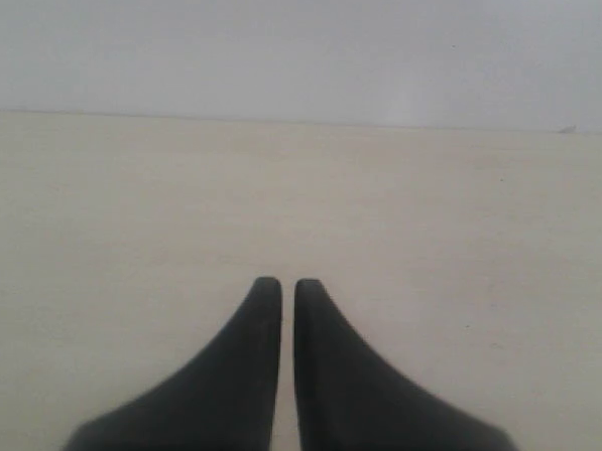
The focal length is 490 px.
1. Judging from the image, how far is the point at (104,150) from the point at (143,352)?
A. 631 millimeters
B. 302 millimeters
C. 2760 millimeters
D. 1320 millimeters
B
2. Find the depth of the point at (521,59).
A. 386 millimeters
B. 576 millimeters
B
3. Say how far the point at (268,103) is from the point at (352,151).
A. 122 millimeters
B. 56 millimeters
A
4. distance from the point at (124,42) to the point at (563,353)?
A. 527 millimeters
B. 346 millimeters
A
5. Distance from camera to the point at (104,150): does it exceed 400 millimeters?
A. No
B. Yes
B
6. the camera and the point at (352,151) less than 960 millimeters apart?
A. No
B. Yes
B
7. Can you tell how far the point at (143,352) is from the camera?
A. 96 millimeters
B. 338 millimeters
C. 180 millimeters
B
